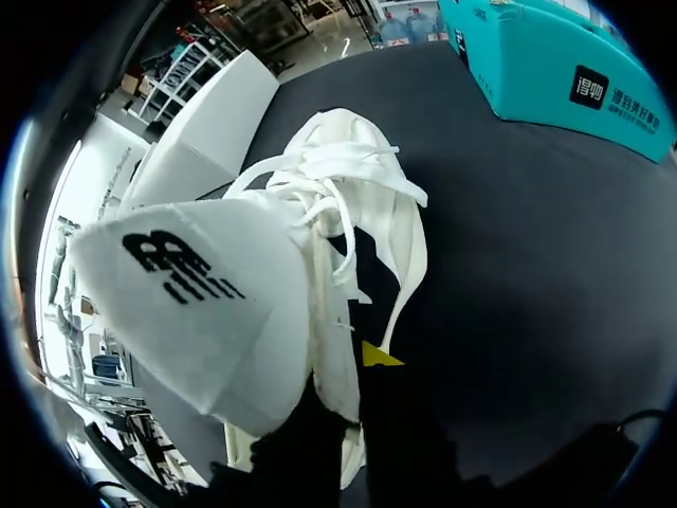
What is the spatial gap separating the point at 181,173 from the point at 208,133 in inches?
3.88

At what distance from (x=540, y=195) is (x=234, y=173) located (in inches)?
16.94

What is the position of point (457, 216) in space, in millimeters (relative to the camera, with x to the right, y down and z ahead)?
(92, -39, 180)

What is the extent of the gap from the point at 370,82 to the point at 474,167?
240mm

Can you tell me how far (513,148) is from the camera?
0.17 metres

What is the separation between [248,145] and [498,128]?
0.40 metres

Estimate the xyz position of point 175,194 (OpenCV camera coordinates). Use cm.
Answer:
(-39.8, -14.7, 35.7)

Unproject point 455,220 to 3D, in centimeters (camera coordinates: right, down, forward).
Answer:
(8.9, -3.5, 18.0)

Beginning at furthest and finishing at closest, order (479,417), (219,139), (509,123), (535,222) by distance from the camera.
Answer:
1. (219,139)
2. (509,123)
3. (535,222)
4. (479,417)

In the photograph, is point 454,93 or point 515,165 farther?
point 454,93

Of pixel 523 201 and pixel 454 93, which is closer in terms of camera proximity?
pixel 523 201

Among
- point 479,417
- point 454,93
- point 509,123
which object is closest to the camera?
point 479,417

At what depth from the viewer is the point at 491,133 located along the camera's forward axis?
182mm

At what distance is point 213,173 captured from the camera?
30.7 centimetres

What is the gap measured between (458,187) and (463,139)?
67 millimetres

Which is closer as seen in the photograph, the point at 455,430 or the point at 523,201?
the point at 455,430

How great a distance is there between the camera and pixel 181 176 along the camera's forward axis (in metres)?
0.30

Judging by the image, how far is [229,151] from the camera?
0.30 metres

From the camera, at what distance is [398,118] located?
23.4 cm

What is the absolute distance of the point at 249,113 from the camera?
328mm

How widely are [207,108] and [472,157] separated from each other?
390mm

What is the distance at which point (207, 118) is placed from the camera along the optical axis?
9.61 inches

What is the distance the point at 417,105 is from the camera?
22.9 cm
